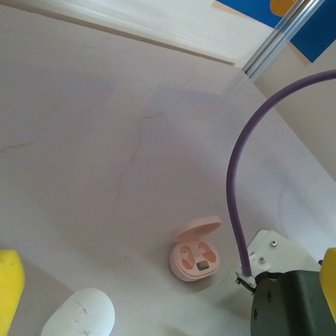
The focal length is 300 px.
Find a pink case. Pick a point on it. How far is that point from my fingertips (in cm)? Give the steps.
Where the fingertips would meet: at (171, 264), depth: about 9.4 cm
Pink case: at (194, 251), depth: about 31.3 cm
Ahead = object depth - fingertip depth = 31.3 - 9.4 = 21.9 cm
Right of the fingertips: about 2.9 cm
Down from the fingertips: about 6.8 cm
Total distance = sqrt(ahead^2 + right^2 + down^2) = sqrt(21.9^2 + 2.9^2 + 6.8^2) = 23.1 cm
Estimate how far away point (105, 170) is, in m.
0.35
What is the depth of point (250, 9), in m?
0.73
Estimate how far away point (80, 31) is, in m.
0.53
